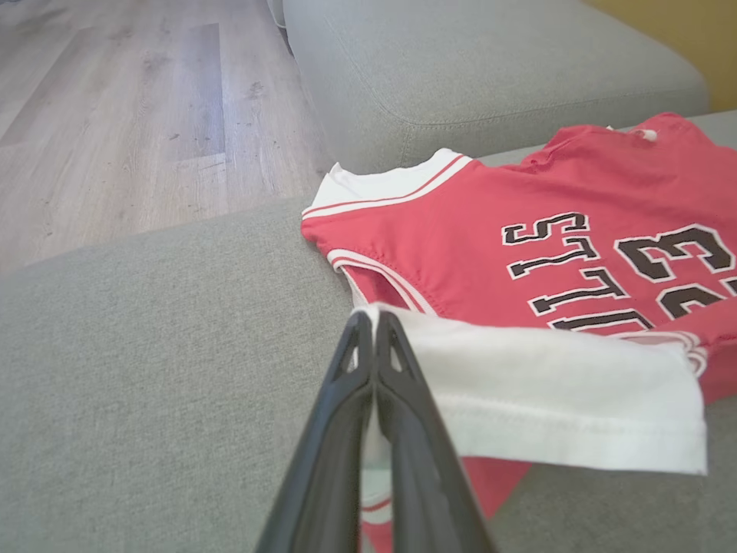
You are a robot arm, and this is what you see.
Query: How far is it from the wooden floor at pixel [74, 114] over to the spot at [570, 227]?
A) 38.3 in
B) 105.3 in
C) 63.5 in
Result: C
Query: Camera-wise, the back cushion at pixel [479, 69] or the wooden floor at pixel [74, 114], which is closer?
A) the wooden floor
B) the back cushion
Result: B
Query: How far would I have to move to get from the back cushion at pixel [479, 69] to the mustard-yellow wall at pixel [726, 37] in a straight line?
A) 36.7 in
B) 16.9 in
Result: B
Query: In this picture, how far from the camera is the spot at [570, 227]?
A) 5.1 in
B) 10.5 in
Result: B
